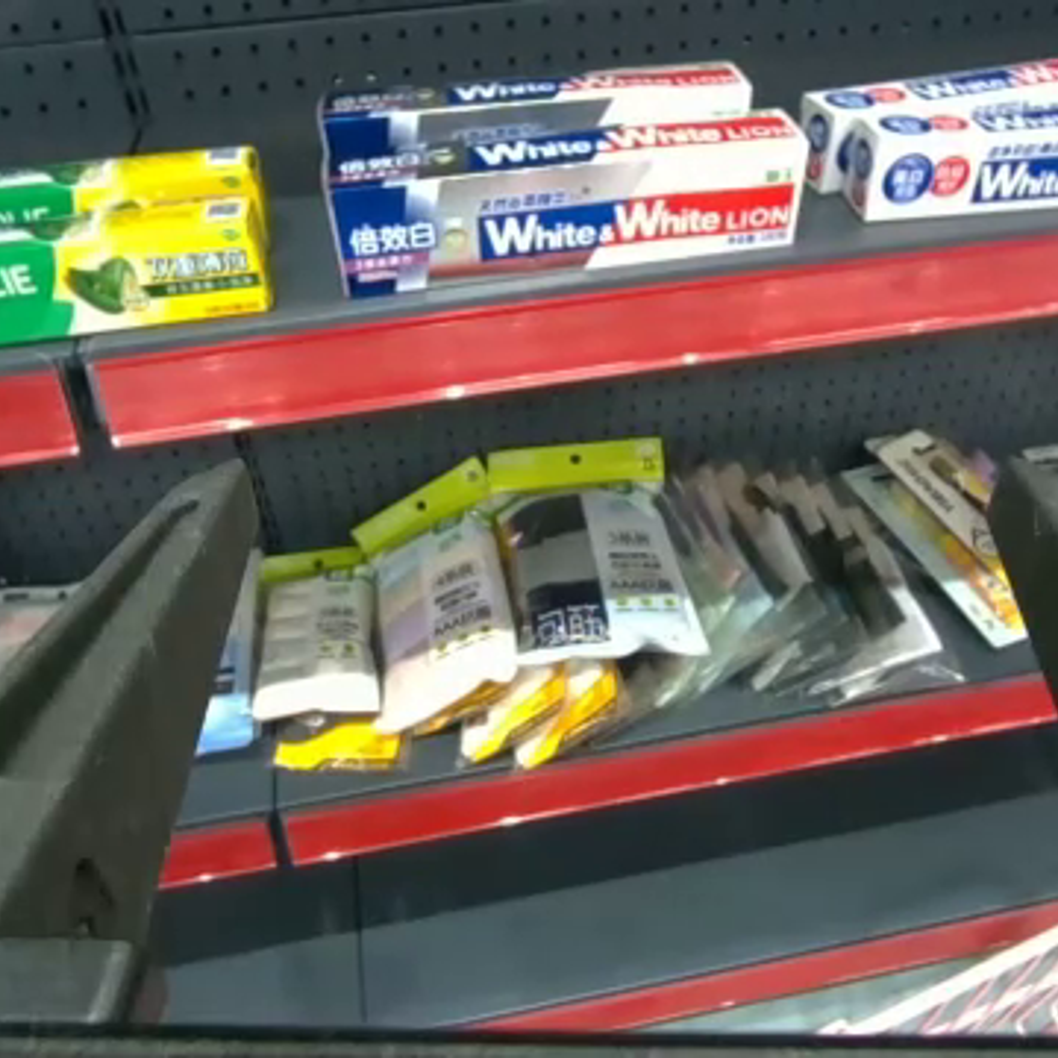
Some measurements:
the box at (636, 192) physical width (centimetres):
6.4
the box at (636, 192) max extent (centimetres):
22.7
